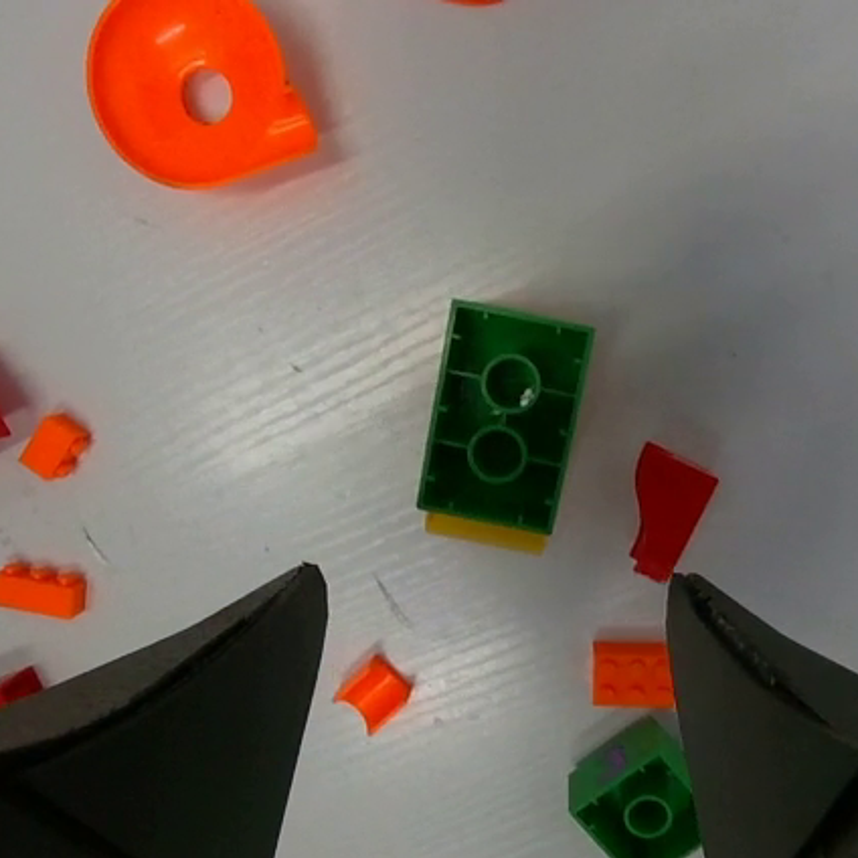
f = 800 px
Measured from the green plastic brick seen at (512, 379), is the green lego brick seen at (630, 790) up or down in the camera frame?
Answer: down
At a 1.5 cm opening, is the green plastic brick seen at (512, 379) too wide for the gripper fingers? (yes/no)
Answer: Yes.
